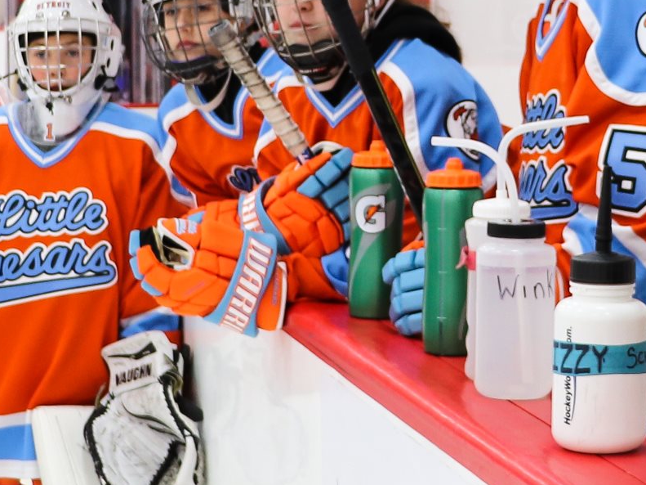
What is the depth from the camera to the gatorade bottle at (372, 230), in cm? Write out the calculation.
Edge pixels: (377, 142), (374, 319)
Physical size parallel to the image plane ≈ 20.4 cm
Size in pixels = sqrt((377 - 374)^2 + (319 - 142)^2) = 177 px
Focal length ≈ 1560 px
Distance = focal length * physical size / size in pixels = 1560 * 20.4 / 177 = 179.8 cm
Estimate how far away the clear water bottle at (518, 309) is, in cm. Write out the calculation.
Edge pixels: (517, 222), (508, 400)
Physical size parallel to the image plane ≈ 15.6 cm
Size in pixels = sqrt((517 - 508)^2 + (400 - 222)^2) = 178 px
Distance = focal length * physical size / size in pixels = 1560 * 15.6 / 178 = 136.7 cm
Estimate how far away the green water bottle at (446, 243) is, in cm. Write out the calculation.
Edge pixels: (457, 158), (434, 355)
Physical size parallel to the image plane ≈ 19.5 cm
Size in pixels = sqrt((457 - 434)^2 + (355 - 158)^2) = 198 px
Distance = focal length * physical size / size in pixels = 1560 * 19.5 / 198 = 153.6 cm
